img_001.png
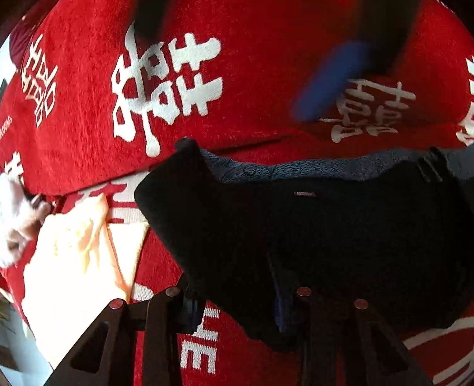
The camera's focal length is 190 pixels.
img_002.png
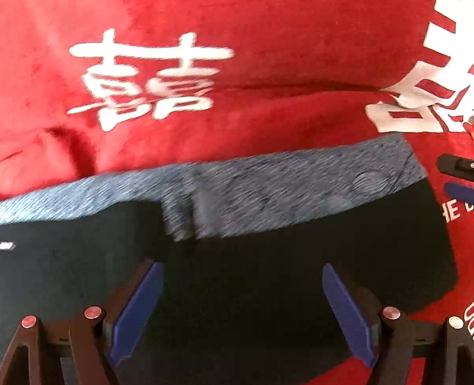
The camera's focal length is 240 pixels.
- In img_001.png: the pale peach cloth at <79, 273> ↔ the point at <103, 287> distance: 71 millimeters
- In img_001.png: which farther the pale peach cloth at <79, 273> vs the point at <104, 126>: the point at <104, 126>
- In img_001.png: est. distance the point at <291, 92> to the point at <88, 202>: 390 millimeters
